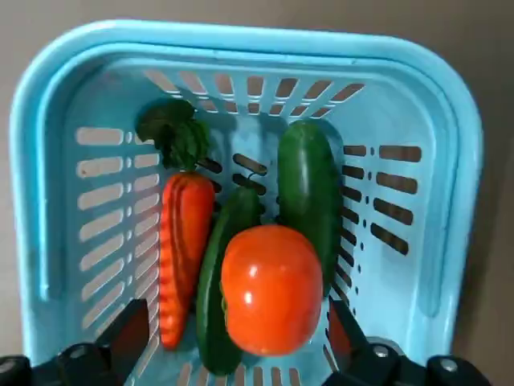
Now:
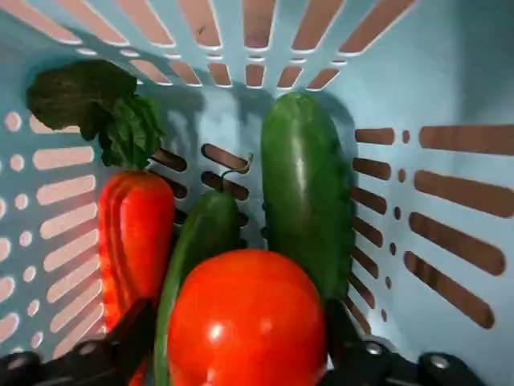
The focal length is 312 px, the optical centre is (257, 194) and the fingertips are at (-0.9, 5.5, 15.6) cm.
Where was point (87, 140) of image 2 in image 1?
[157, 149]
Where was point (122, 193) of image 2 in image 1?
[181, 186]
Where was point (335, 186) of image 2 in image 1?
[328, 184]
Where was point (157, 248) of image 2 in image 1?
[201, 227]
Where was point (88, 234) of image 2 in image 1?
[153, 215]
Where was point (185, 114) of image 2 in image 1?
[223, 132]
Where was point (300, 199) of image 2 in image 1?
[304, 192]
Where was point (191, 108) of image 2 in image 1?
[227, 128]
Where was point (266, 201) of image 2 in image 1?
[280, 194]
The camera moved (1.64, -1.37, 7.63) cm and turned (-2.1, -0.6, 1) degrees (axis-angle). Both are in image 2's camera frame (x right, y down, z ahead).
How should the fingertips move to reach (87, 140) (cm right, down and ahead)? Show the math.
Same point in image 1: (157, 149)
Lens distortion: small
Without the rotation = (157, 149) rotated by (2.1, 0.6, -1) degrees = (159, 139)
Shift in x = 159 - 87 = 72 px
Pixels from centre = 159 - 257 = -98 px
Depth = (focal length * move right - pixels from centre * move ahead) / shift = (312 * 1.64 - (-98) * 7.63) / 72 = (511.68 - (-747.74)) / 72 = 1259.42 / 72 = 17.5 cm
Right of the camera = (x - centre x) * depth / focal length = (87 - 257) * 17.5 / 312 = -9.5 cm
Down from the camera = (y - centre y) * depth / focal length = (140 - 194) * 17.5 / 312 = -3.0 cm
Offset = (right, down, depth) - fingertips = (-9.5, -3.0, 17.5) - (-0.9, 5.5, 15.6) = (-8.6, -8.5, 1.9) cm
Would closing now pinch that exact spot? no
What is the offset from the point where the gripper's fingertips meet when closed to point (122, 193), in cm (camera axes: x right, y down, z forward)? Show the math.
Same point in image 1: (181, 186)
Lens distortion: small
Without the rotation = (181, 186) rotated by (2.1, 0.6, -1) degrees = (184, 176)
Shift in x = 184 - 122 = 62 px
Pixels from centre = 184 - 257 = -73 px
Depth = (focal length * move right - pixels from centre * move ahead) / shift = (312 * 1.64 - (-73) * 7.63) / 62 = (511.68 - (-556.99)) / 62 = 1068.67 / 62 = 17.2 cm
Right of the camera = (x - centre x) * depth / focal length = (122 - 257) * 17.2 / 312 = -7.4 cm
Down from the camera = (y - centre y) * depth / focal length = (193 - 194) * 17.2 / 312 = -0.1 cm
Offset = (right, down, depth) - fingertips = (-7.4, -0.1, 17.2) - (-0.9, 5.5, 15.6) = (-6.5, -5.6, 1.6) cm
Would closing now pinch that exact spot? no
